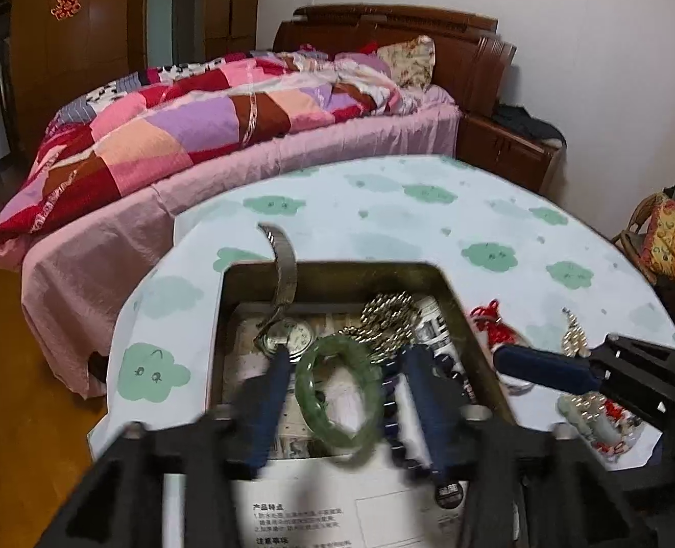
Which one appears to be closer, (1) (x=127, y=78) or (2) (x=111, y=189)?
(2) (x=111, y=189)

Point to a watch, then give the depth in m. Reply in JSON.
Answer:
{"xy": [288, 335], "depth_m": 0.197}

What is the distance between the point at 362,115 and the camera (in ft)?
3.637

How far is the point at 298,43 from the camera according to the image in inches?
79.92

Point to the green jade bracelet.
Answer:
(338, 429)

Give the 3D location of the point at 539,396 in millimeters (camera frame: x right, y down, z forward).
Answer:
(146, 90, 181)

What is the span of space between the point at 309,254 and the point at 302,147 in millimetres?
718

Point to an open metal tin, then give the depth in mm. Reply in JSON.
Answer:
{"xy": [334, 269], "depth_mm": 209}

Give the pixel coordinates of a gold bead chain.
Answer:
(389,322)

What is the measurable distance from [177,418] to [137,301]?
0.409 ft

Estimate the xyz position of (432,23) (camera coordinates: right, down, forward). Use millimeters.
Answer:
(562, -1522, 1392)

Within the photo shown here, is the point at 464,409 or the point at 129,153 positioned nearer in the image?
the point at 464,409

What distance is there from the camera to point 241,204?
313 millimetres

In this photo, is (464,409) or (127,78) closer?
(464,409)

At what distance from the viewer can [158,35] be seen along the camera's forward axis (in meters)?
2.346

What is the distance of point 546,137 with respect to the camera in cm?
122.5

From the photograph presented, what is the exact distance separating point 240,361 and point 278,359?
0.282 ft

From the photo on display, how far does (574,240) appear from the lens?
12.83 inches

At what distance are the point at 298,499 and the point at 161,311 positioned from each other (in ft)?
0.529

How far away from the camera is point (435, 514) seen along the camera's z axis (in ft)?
0.405

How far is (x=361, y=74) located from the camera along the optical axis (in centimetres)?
123.6
